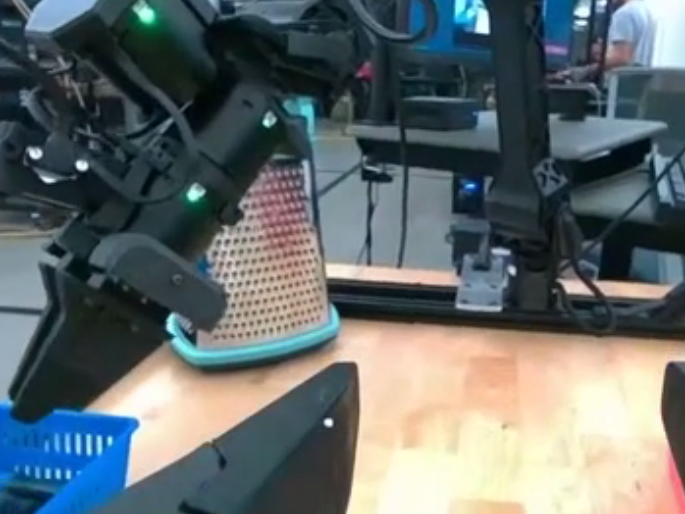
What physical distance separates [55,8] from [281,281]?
1.039 feet

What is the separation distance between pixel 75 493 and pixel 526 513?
0.862ft

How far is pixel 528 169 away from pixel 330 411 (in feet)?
1.842

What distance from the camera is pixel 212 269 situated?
0.583 metres

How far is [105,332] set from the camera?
1.097 ft

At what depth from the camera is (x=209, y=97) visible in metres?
0.357

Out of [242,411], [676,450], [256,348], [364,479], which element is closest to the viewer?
[676,450]

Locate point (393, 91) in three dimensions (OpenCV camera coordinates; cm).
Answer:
(9.8, -30.6, 118.3)

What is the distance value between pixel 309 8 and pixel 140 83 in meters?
0.108

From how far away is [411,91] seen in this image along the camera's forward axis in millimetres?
1205

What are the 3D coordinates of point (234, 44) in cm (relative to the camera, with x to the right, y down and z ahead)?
(-5.6, -11.3, 35.6)

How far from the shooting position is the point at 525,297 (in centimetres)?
67.1

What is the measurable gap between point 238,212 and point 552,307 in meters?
0.418

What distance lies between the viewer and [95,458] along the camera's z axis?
38.0cm

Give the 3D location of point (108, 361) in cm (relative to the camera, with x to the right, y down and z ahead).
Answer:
(-11.4, 5.3, 33.8)

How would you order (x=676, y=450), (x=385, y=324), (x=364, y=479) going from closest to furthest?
(x=676, y=450) → (x=364, y=479) → (x=385, y=324)

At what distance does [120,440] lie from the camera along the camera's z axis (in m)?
0.398

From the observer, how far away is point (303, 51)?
14.19 inches

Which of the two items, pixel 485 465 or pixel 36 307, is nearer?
pixel 485 465

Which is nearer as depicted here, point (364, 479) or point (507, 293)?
point (364, 479)

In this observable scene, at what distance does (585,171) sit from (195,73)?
891 millimetres

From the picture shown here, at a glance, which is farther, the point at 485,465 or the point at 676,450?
the point at 485,465

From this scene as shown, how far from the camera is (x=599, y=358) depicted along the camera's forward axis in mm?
592
